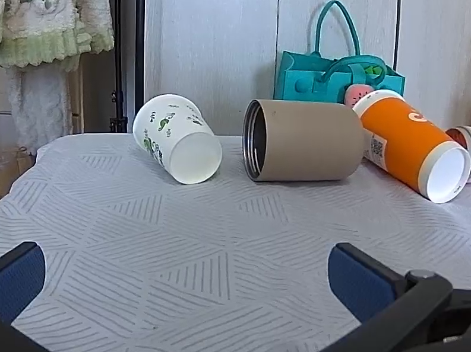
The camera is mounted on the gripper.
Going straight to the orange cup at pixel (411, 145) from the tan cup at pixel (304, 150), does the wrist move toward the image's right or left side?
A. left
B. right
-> B
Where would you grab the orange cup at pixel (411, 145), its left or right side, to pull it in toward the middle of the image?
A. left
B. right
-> A
